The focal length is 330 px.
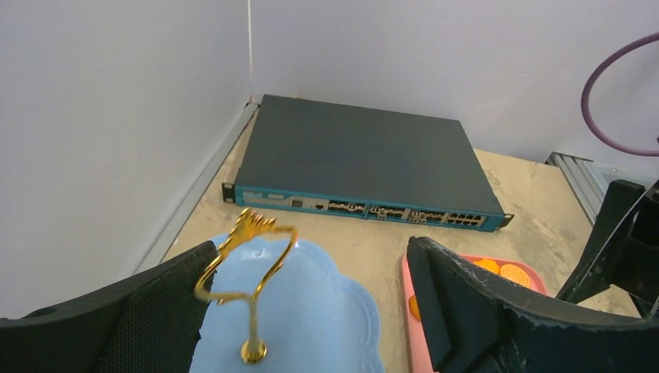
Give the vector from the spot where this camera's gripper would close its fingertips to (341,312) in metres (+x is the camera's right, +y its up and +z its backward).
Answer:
(0.012, -0.052, -0.062)

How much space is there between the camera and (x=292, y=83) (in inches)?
30.27

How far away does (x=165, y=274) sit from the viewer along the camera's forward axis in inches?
3.93

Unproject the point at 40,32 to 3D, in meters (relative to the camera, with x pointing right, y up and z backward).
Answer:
(-0.235, 0.126, -0.265)

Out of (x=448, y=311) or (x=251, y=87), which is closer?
(x=448, y=311)

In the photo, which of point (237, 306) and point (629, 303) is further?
point (629, 303)

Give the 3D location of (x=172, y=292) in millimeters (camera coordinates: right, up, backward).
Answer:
(-50, -32, -102)

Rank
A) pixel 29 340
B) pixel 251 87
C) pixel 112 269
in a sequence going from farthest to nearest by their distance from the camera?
pixel 251 87
pixel 112 269
pixel 29 340

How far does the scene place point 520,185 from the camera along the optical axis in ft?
2.266

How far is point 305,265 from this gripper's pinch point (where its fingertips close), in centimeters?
9.2

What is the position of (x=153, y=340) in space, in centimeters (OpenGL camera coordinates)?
(-5.0, -4.2, -9.1)

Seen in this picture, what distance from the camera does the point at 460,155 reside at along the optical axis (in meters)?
0.659

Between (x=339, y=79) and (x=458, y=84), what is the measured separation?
25.8cm

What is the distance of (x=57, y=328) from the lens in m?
0.060

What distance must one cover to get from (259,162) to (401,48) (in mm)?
383

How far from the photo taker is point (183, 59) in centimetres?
47.8

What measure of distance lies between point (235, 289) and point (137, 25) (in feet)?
1.099

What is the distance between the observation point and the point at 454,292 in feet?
0.320

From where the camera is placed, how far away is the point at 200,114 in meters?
0.563

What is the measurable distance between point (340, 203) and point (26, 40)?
1.299 feet

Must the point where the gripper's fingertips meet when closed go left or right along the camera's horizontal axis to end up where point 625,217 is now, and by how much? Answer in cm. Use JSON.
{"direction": "right", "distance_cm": 24.7}

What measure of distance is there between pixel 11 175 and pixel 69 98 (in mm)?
84

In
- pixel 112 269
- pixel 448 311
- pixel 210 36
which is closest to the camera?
pixel 448 311

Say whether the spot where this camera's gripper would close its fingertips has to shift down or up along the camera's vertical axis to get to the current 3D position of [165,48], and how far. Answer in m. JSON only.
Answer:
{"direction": "up", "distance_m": 0.209}

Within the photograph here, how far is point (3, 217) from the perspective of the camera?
26.3cm

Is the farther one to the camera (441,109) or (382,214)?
(441,109)

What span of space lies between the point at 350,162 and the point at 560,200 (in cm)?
44.5
